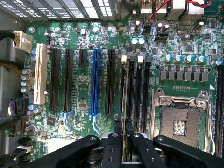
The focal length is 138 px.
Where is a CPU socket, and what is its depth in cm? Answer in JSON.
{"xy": [178, 122], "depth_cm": 18.1}
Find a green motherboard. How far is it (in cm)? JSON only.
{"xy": [84, 88], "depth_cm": 19.9}
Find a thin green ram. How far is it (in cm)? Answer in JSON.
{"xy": [122, 105], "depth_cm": 19.1}
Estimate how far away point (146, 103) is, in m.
0.185
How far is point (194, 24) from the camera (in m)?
0.181
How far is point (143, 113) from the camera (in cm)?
18.6
